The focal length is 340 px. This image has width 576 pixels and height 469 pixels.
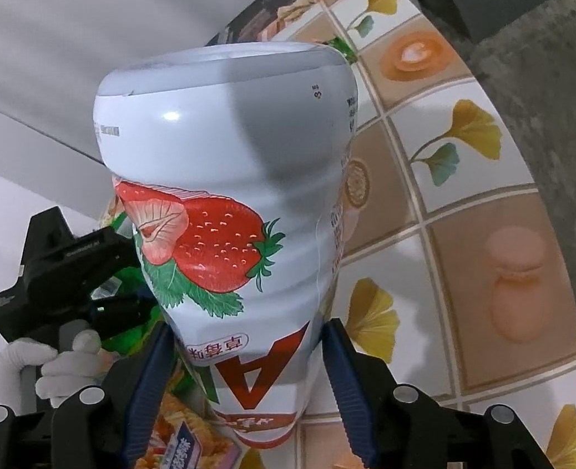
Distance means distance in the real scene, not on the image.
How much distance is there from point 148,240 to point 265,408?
7.9 centimetres

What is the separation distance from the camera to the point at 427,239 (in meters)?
0.190

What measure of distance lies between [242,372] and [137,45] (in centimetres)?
119.0

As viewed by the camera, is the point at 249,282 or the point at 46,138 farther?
the point at 46,138

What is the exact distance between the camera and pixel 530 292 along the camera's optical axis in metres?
0.144

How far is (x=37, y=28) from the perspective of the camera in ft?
2.520

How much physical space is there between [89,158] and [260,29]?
100.4cm

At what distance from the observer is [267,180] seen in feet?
0.219

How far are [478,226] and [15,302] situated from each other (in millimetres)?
322

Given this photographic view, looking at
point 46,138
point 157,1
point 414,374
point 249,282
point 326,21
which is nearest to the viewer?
point 249,282

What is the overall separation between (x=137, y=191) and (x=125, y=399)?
5.0 cm

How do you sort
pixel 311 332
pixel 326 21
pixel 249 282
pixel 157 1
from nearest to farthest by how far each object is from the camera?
pixel 249 282 → pixel 311 332 → pixel 326 21 → pixel 157 1

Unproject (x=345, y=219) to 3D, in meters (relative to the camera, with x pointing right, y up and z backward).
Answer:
(0.041, 0.010, -0.237)

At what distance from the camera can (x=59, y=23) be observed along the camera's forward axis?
0.787m

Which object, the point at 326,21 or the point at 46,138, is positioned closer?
the point at 326,21

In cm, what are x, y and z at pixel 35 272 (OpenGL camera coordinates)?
(-18.7, -2.7, -20.4)

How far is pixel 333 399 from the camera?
18.7 centimetres

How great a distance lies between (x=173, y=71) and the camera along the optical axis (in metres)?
0.058

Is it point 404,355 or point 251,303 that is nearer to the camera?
point 251,303

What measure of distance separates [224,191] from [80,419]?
5.9 centimetres

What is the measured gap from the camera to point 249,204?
0.069 metres

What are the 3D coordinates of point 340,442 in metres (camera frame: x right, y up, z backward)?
(0.033, -0.119, -0.171)

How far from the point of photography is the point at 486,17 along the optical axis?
0.664m
